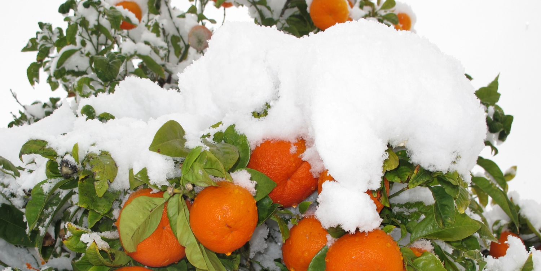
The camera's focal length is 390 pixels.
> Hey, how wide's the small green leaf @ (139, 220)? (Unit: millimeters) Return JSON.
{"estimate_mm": 35}
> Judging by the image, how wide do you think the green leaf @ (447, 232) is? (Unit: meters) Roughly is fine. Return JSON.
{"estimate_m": 0.03}
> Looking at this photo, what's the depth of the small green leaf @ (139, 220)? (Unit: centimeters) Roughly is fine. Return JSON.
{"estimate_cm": 36}
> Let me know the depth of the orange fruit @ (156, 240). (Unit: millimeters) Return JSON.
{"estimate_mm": 375}
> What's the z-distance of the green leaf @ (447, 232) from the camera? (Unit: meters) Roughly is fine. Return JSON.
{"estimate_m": 0.40}
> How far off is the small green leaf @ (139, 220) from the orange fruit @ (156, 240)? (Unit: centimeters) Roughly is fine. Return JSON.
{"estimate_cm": 3}
